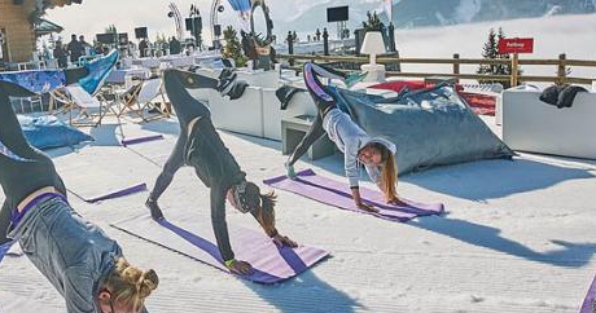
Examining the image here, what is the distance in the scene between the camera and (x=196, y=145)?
4889 mm

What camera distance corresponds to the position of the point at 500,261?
193 inches

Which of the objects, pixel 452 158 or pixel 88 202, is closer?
pixel 88 202

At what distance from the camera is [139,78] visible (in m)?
16.6

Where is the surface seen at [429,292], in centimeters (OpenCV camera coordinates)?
(93, 99, 434)

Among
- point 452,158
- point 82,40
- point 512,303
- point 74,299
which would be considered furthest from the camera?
point 82,40

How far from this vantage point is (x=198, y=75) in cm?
563

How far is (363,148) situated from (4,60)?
1603 centimetres

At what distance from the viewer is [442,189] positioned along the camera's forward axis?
7.17m

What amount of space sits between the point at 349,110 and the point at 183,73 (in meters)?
2.10

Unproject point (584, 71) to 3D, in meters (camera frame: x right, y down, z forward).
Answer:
(34.62, -10.14, 76.60)

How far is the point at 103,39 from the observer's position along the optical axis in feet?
92.7

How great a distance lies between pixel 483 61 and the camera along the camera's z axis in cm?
1172

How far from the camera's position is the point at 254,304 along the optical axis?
4169mm

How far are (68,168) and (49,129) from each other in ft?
6.93

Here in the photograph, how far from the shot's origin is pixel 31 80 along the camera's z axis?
325 cm

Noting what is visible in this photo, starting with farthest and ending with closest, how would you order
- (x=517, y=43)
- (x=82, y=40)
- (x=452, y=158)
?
(x=82, y=40) > (x=517, y=43) > (x=452, y=158)

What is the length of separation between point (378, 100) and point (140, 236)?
4019mm

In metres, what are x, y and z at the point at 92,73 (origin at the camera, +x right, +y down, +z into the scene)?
(-1.17, -0.47, 3.33)

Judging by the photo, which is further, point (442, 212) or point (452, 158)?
point (452, 158)

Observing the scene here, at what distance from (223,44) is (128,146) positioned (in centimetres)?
1351

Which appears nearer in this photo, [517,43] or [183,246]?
[183,246]

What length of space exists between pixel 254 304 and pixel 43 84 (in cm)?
204
